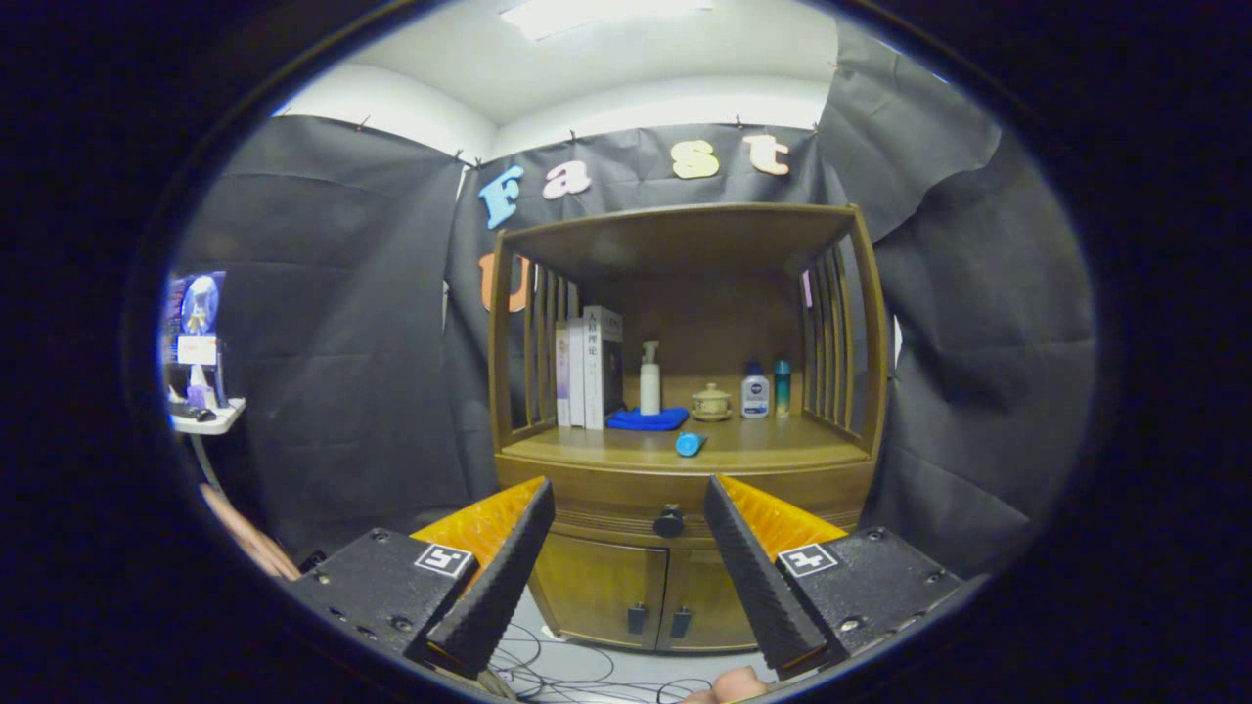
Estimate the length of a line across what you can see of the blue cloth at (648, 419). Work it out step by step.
Actual size ≈ 15.3 cm
Endpoints: (607, 421), (685, 419)
Size in pixels = √((685 − 607)² + (421 − 419)²) = 78 px
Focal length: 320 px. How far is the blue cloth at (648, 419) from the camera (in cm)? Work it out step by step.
Depth = focal length × actual size ÷ size in pixels = 320 × 15.3 ÷ 78 = 62.8 cm
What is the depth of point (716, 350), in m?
0.691
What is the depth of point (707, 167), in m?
1.104
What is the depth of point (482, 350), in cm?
113.0
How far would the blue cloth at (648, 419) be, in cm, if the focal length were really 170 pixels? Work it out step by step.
Depth = focal length × actual size ÷ size in pixels = 170 × 15.3 ÷ 78 = 33.3 cm
